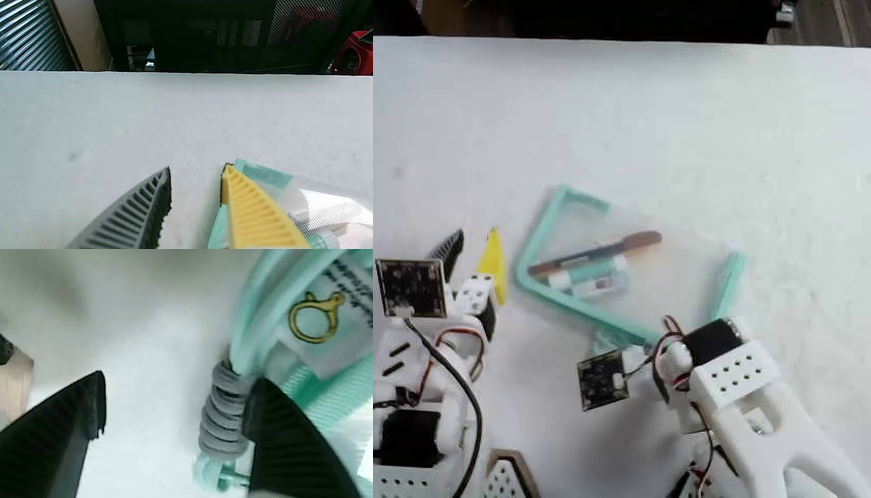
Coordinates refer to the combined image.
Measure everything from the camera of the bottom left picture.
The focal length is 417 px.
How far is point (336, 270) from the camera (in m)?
0.119
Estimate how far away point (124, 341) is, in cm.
14.5
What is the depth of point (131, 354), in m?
0.147
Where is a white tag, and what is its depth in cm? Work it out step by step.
Pixel: (342, 314)
Opposite edges: (306, 289), (370, 352)
Size in the image = sqrt((370 - 306)^2 + (352 - 289)^2) = 90 px
Physical size ≈ 2.7 cm
Distance = focal length * physical size / size in the image = 417 * 2.7 / 90 = 12.5 cm
